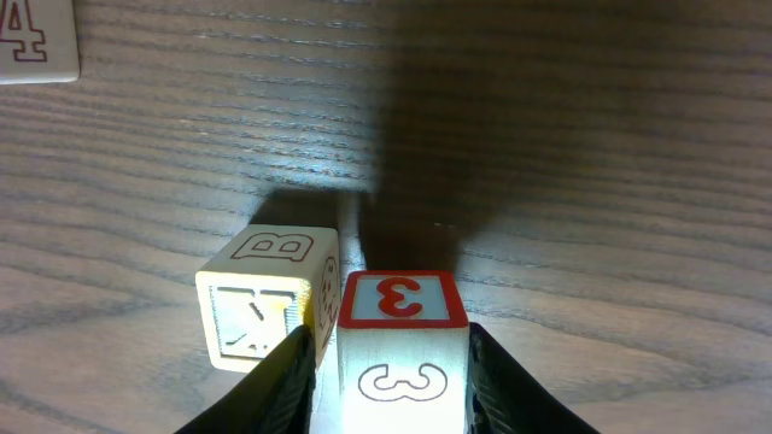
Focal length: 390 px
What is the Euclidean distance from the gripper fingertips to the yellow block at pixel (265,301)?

3.2 cm.

